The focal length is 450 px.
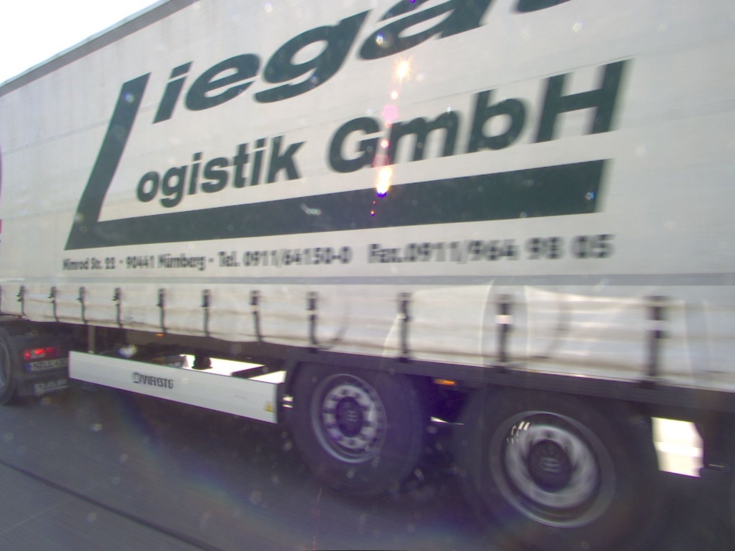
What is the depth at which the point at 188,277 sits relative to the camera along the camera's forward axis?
378 cm

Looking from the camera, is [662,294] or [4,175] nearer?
[662,294]

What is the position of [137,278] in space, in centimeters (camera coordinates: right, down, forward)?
(-219, 3, 421)

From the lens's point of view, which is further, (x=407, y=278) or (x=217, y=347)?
(x=217, y=347)

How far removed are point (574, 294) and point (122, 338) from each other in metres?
4.65

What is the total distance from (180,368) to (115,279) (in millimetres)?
2584

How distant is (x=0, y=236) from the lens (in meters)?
5.71

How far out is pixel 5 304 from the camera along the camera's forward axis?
559 cm

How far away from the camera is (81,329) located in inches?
247

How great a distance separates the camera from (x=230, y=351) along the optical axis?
12.8 feet

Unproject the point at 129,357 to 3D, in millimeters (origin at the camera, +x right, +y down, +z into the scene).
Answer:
(-2741, 910, 5102)

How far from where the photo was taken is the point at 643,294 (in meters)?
2.34

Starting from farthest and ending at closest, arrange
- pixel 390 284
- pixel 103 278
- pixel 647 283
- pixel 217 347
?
pixel 103 278
pixel 217 347
pixel 390 284
pixel 647 283

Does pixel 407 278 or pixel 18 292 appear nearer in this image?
pixel 407 278

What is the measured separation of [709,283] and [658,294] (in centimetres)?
30

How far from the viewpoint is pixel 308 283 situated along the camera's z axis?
3125 millimetres

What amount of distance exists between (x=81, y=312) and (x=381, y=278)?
3.63m

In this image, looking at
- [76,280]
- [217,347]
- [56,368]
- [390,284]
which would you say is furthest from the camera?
[56,368]

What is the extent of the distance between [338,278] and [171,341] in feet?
9.06

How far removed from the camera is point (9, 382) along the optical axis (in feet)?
18.5

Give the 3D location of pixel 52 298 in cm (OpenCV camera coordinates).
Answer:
(-355, 25, 498)

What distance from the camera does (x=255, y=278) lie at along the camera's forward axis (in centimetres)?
351

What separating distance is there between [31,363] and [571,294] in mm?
5961
